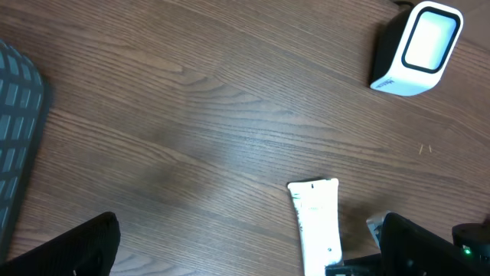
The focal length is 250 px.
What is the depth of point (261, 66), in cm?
39.8
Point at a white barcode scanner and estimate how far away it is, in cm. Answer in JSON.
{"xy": [419, 37], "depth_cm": 36.0}
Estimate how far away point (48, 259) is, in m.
0.06
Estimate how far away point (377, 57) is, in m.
0.42
